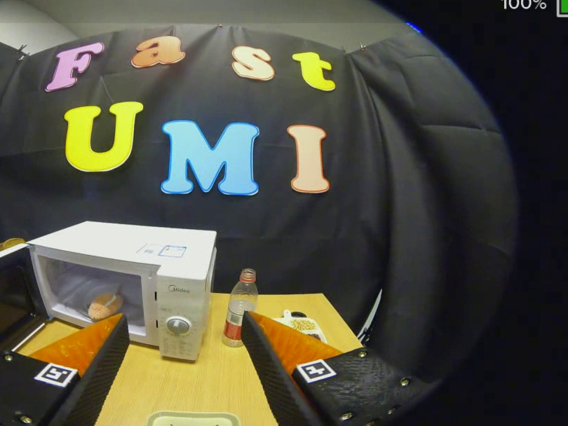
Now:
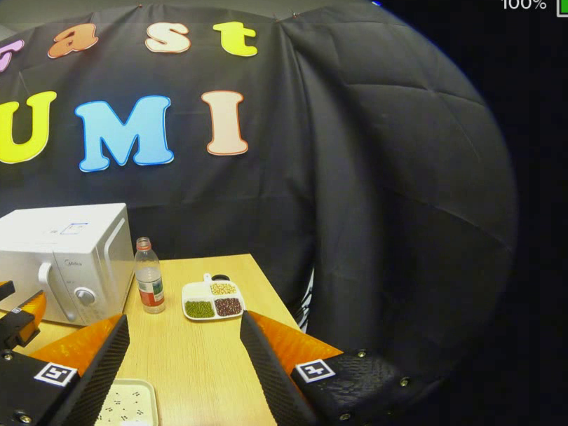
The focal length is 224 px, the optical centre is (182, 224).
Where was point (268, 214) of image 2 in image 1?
[340, 253]
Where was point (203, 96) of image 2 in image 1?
[289, 129]
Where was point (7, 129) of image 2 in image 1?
[85, 135]
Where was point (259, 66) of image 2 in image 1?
[338, 102]
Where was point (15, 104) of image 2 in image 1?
[97, 110]
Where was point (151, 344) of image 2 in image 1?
[233, 377]
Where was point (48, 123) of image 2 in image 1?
[132, 136]
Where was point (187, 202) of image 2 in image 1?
[268, 236]
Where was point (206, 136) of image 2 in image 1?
[290, 171]
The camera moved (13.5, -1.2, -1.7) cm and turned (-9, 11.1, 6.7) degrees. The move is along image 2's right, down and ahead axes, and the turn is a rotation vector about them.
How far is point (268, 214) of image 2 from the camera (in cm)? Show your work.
In image 1: (340, 253)
Lens distortion: too large to triangulate
Estimated depth ≈ 84.7 cm
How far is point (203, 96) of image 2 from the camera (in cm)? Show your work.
In image 1: (289, 129)
Lens distortion: too large to triangulate
Estimated depth ≈ 69.4 cm
